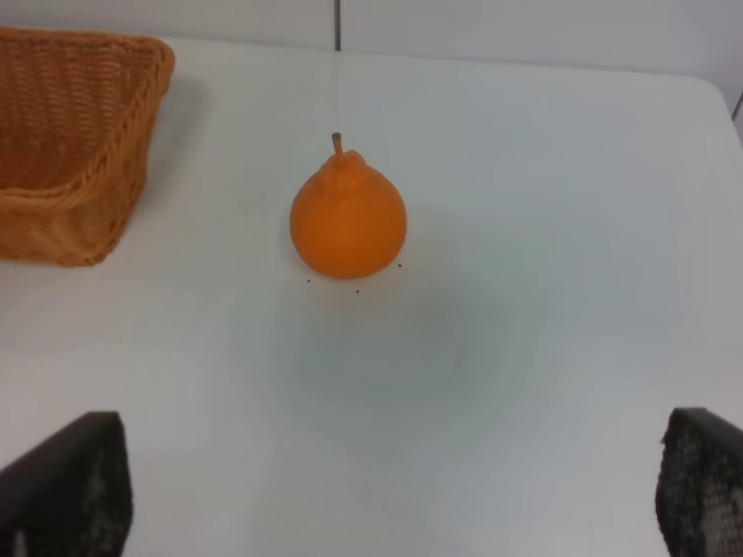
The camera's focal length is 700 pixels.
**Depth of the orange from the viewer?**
45.7 centimeters.

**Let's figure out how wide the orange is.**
8.0 centimeters.

